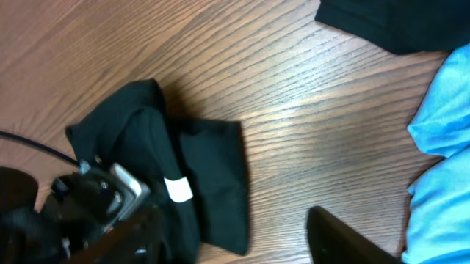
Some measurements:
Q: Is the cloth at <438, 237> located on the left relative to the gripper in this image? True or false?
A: False.
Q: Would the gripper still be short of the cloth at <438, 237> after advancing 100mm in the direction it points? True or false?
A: False.
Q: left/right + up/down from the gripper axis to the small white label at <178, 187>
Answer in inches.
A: Move 2.3in to the left and 3.5in down.
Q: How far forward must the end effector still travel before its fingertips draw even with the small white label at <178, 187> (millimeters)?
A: I'd say 132mm.
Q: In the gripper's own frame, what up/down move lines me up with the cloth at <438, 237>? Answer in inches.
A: It's 3.8in down.
